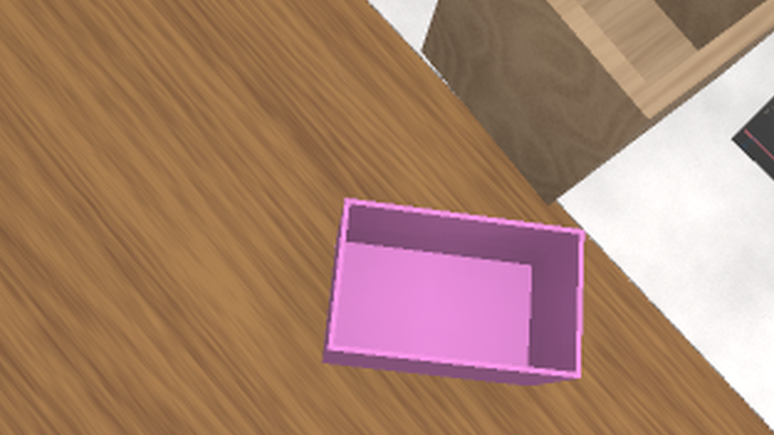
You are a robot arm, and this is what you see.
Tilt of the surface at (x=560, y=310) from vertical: 0°
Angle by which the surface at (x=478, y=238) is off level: 90°
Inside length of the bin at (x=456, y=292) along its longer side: 0.082 m
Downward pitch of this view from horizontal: 71°
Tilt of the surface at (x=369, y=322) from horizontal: 0°
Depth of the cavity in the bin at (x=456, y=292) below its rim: 0.048 m
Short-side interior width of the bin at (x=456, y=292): 0.049 m
